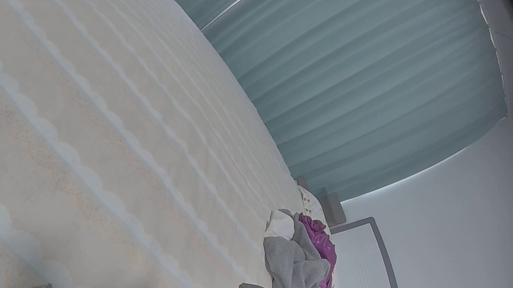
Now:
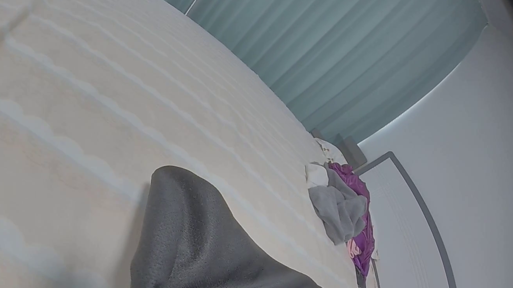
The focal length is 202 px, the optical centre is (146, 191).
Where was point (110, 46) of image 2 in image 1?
[60, 27]
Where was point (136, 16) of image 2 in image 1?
[127, 9]
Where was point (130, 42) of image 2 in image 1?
[93, 28]
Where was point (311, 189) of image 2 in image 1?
[268, 239]
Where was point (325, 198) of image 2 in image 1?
[281, 253]
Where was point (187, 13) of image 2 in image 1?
[202, 28]
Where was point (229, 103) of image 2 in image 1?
[194, 121]
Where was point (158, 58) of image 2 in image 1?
[119, 51]
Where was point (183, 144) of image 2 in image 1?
[82, 148]
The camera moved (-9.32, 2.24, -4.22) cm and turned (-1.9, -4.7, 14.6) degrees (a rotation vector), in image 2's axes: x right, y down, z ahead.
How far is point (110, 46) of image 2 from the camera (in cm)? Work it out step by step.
Match in image 1: (60, 27)
Lens distortion: too large to triangulate
Estimated depth ≈ 25.1 cm
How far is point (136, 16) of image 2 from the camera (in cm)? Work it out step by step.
Match in image 1: (127, 9)
Lens distortion: too large to triangulate
Estimated depth ≈ 39.0 cm
